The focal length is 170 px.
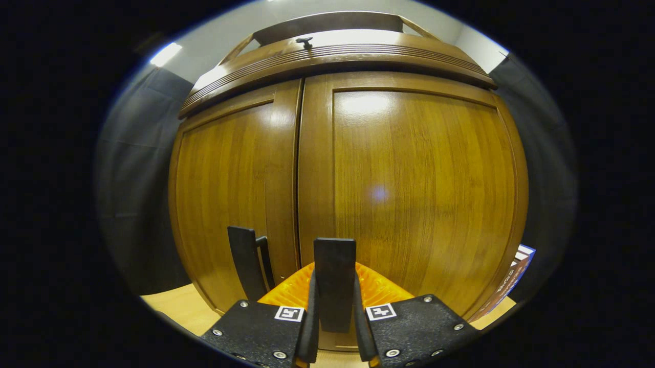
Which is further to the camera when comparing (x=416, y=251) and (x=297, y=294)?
(x=416, y=251)

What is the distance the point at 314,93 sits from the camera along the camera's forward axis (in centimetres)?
15.9

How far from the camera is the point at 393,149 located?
0.140 metres

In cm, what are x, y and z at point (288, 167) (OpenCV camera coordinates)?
(-4.0, -2.3, 16.0)

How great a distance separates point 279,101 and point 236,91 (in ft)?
0.343

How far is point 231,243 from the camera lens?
0.130m

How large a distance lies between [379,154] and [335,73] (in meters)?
0.132

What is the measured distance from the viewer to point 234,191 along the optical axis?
17.8 cm

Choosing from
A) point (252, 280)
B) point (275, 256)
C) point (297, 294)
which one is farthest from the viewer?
point (275, 256)

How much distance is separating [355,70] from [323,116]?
3.53 inches

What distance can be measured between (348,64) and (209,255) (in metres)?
0.368

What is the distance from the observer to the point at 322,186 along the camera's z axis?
0.152m

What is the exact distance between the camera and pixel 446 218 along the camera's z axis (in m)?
0.126

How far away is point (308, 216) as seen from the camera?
0.504 feet

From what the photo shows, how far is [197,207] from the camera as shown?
19.4cm

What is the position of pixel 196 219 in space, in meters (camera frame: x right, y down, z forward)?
(-0.213, 0.057, 0.195)

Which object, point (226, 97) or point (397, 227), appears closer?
point (397, 227)

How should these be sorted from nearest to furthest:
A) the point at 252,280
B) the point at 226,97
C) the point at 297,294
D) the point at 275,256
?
1. the point at 297,294
2. the point at 252,280
3. the point at 275,256
4. the point at 226,97

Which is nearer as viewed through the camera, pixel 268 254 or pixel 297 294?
pixel 297 294

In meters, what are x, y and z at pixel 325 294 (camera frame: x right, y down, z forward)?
(-0.003, 0.096, 0.105)

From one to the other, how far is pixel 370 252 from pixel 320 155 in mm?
115

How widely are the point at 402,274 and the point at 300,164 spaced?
163mm

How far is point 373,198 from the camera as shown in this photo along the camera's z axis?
143 millimetres
